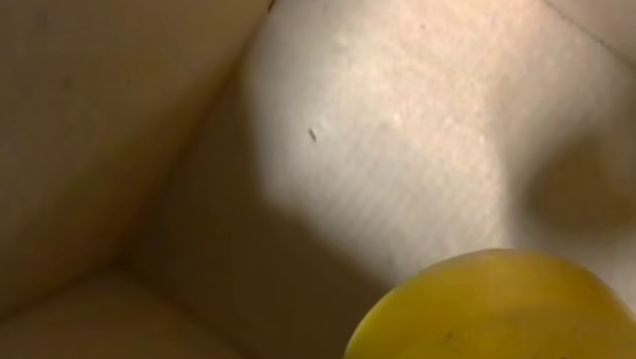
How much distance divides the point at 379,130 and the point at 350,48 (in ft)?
0.075

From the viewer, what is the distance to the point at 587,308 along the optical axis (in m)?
0.080

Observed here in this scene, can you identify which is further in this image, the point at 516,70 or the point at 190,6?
the point at 516,70

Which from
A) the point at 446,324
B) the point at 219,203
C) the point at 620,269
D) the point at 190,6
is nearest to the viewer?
the point at 446,324

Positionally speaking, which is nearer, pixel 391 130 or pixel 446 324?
pixel 446 324

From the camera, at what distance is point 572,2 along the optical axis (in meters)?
0.136

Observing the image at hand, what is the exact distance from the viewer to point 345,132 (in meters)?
0.159

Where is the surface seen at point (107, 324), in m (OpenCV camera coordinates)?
(-0.055, 0.038, 0.156)

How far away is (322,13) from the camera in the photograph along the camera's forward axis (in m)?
0.156

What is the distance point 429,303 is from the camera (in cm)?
8.7

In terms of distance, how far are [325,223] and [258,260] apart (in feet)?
0.077

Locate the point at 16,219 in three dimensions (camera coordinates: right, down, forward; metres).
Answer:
(-0.058, 0.008, 0.118)

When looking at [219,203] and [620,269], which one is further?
[219,203]

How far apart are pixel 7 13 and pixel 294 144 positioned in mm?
87

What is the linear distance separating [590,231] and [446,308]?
0.273ft

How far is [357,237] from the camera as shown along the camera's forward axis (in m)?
0.163

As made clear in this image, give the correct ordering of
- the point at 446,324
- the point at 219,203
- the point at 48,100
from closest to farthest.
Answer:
the point at 446,324 → the point at 48,100 → the point at 219,203

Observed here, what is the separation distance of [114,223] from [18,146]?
5.7 centimetres

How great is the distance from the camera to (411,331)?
8.4cm

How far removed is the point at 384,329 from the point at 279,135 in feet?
0.282

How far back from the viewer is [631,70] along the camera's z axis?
0.458 ft

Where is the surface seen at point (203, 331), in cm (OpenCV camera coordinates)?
(-3.4, 4.6, 17.5)

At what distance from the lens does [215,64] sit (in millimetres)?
152
